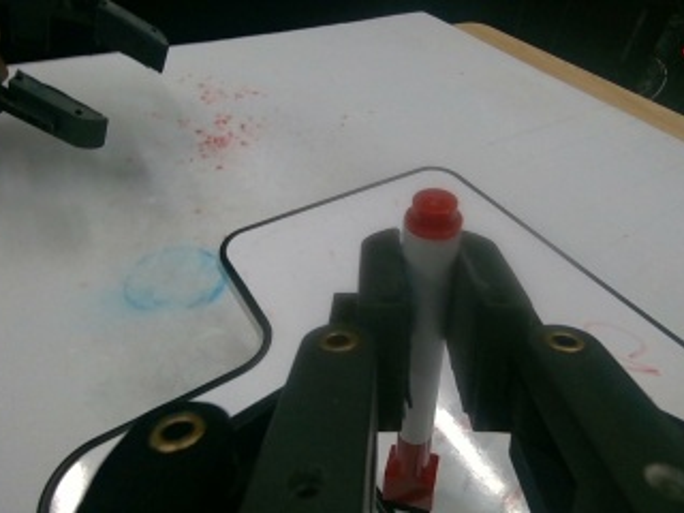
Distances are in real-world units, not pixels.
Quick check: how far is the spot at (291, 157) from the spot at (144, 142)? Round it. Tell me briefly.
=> Close to 4 inches.
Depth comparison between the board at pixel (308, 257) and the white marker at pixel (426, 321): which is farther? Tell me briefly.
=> The board is more distant.
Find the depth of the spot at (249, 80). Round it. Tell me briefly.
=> That's 16 inches.
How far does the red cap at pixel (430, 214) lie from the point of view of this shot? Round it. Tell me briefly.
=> Close to 3 inches.
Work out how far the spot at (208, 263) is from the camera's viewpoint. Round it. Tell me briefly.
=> 10 inches from the camera.
